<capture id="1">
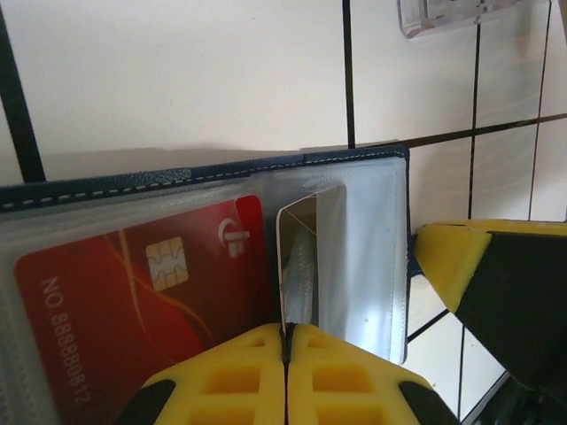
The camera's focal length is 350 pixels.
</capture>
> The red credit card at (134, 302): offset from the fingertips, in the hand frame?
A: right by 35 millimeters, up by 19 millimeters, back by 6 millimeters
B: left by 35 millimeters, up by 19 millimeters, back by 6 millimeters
B
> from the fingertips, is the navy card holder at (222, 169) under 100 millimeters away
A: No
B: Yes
B
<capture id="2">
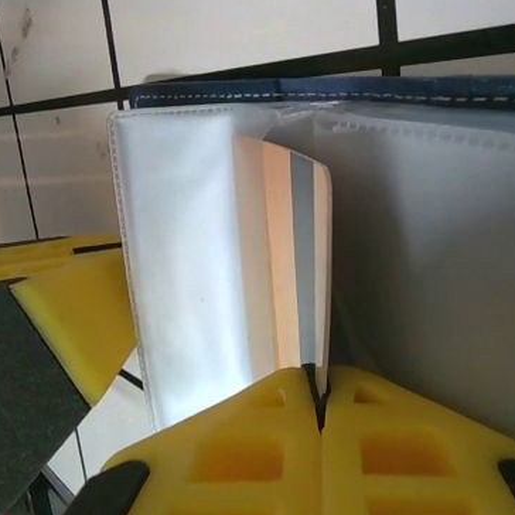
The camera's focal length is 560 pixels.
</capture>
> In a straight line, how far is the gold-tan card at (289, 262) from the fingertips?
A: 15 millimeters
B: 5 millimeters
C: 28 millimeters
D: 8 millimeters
C
